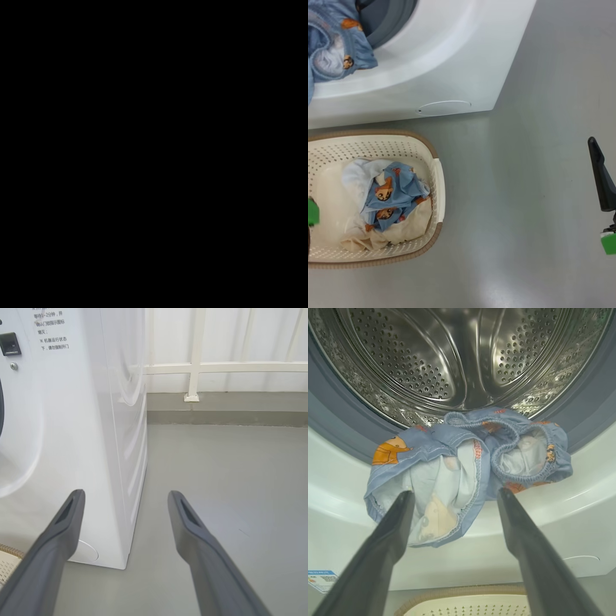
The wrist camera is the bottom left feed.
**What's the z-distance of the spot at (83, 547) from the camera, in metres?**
Estimated at 0.403m.

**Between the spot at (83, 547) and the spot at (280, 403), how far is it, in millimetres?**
Looks like 1015mm.

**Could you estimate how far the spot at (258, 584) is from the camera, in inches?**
The depth is 18.0in.

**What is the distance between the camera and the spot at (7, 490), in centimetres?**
32.3cm.

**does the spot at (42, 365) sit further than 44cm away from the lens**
nope

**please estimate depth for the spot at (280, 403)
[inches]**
I'd say 39.7in.

